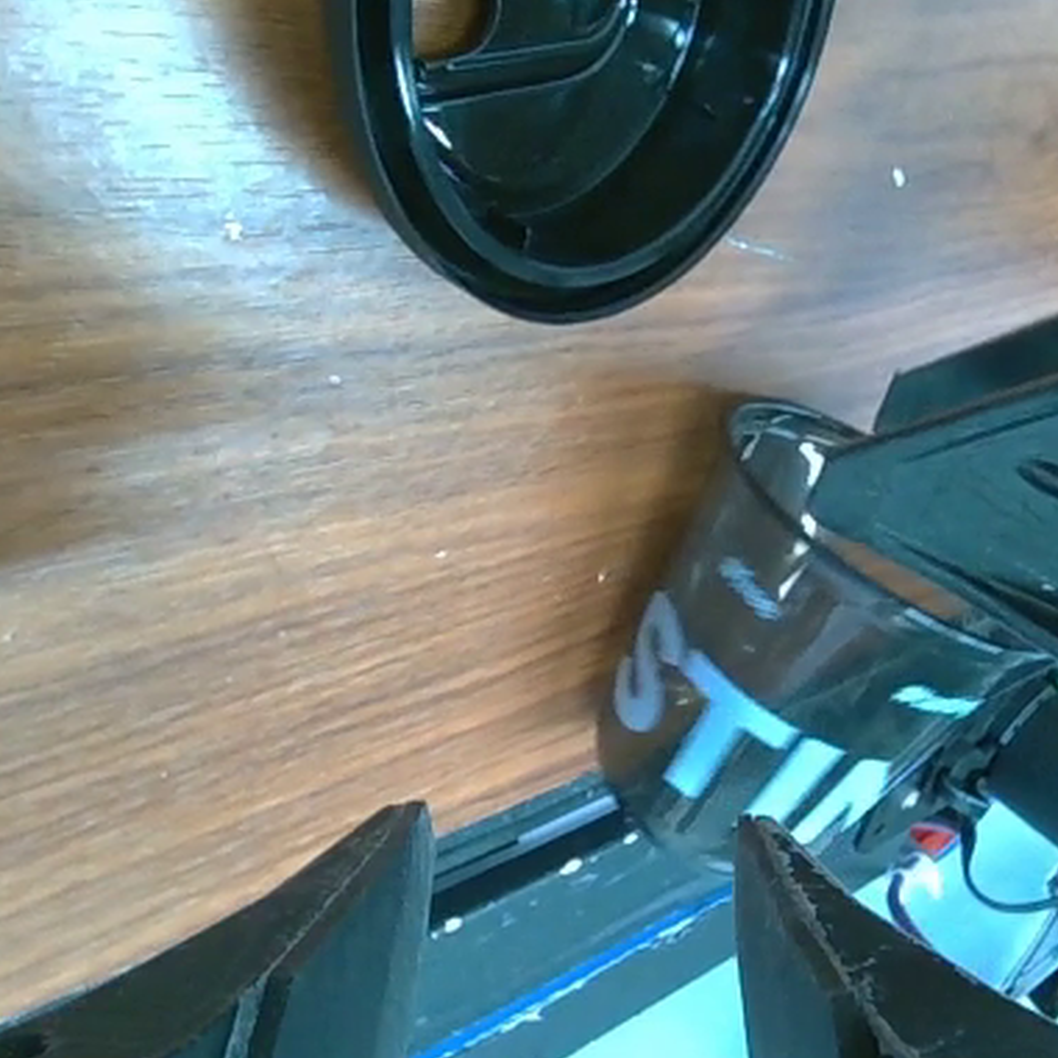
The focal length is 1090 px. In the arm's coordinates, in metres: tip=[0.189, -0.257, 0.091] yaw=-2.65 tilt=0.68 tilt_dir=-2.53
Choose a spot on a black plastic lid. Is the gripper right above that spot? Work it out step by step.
Black plastic lid: pixel (561, 165)
Going straight down, the gripper lands at: (305, 533)
Offset right in the image ≈ 0.054 m
Offset up in the image ≈ 0.054 m
Image right, in the arm's axes = (cos(yaw), sin(yaw)) = (cos(-2.65), sin(-2.65)) = (-0.882, -0.472)
Image up, in the arm's axes = (-sin(yaw), cos(yaw)) = (0.472, -0.882)
Move = offset right · image right + offset up · image up = 0.054 · (-0.882, -0.472) + 0.054 · (0.472, -0.882) = (-0.022, -0.073) m
New position = tip + move = (0.189, -0.257) + (-0.022, -0.073) = (0.167, -0.330) m
Distance to move = √((-0.022)² + (-0.073)²) = 0.076 m
Lined up (within 0.02 m)? 0.076 ≥ 0.02, so no
